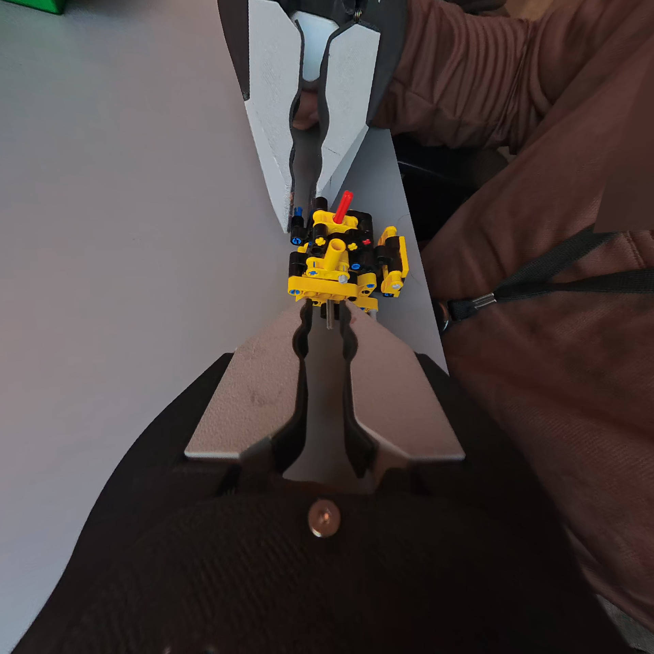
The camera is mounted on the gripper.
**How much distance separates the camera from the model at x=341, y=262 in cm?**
13.8 cm.

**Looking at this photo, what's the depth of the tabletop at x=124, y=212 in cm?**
16.6 cm.

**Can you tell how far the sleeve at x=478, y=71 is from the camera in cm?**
25.2 cm.

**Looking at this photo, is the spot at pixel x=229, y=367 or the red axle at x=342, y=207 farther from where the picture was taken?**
The red axle at x=342, y=207.

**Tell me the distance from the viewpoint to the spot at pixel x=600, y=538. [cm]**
13.6 cm.

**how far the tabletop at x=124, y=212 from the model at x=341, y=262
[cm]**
13.8 cm.

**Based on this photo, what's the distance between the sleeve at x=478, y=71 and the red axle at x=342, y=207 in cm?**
25.2 cm.

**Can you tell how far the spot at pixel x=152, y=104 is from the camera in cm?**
20.2 cm.

